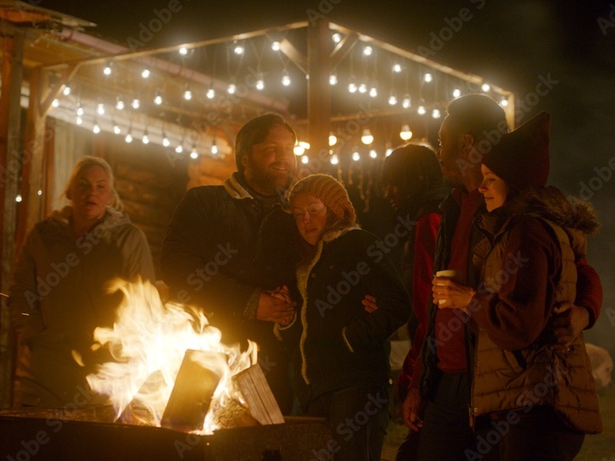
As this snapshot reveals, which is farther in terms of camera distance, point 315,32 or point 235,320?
point 315,32

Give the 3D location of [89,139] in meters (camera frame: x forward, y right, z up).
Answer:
(11.19, -3.07, 1.28)

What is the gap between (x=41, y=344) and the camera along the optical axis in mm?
4949

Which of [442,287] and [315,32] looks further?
[315,32]

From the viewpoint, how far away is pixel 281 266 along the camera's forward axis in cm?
421

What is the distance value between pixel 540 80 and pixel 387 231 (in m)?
3.43

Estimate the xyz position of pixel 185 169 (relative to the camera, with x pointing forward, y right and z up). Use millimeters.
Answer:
(12575, -1916, 965)

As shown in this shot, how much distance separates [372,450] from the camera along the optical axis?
3772 mm

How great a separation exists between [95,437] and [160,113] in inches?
360

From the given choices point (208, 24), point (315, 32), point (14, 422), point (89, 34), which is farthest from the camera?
point (208, 24)

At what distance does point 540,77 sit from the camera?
1314cm

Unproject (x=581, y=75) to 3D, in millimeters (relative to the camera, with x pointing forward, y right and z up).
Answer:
(13512, 4514, 2558)

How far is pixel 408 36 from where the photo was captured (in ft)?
37.4

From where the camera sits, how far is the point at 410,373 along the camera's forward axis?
3974 millimetres

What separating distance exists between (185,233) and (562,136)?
10916 mm

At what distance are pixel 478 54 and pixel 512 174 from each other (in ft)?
32.5

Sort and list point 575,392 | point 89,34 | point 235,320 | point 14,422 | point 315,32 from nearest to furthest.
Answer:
point 575,392, point 14,422, point 235,320, point 315,32, point 89,34

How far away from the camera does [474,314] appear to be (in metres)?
3.03

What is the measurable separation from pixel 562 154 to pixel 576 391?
38.6 feet

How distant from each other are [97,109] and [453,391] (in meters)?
7.84

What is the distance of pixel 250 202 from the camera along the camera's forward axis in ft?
14.5

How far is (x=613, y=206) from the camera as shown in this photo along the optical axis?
1508cm

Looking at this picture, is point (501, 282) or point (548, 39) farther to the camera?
point (548, 39)
